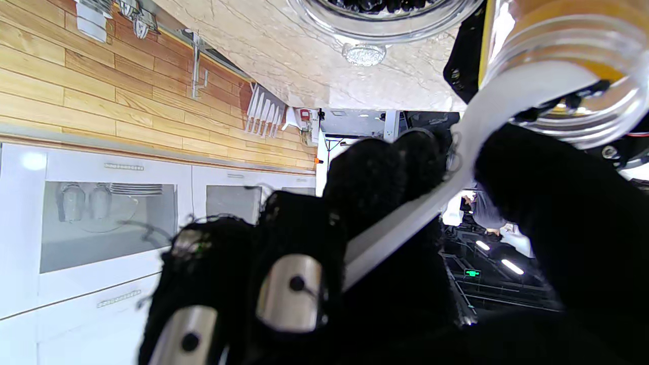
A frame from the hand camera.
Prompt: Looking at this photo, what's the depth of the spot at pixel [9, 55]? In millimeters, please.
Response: Looks like 327 millimeters.

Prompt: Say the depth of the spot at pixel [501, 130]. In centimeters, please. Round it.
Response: Estimated at 8 centimeters.

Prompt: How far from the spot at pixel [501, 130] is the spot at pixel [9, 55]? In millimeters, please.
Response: About 519 millimeters.

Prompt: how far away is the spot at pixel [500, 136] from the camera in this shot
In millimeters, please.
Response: Looks like 80 millimeters.

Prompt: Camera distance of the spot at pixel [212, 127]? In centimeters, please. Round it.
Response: Somewhere near 67 centimeters.

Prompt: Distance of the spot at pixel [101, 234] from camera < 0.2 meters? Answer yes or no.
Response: No

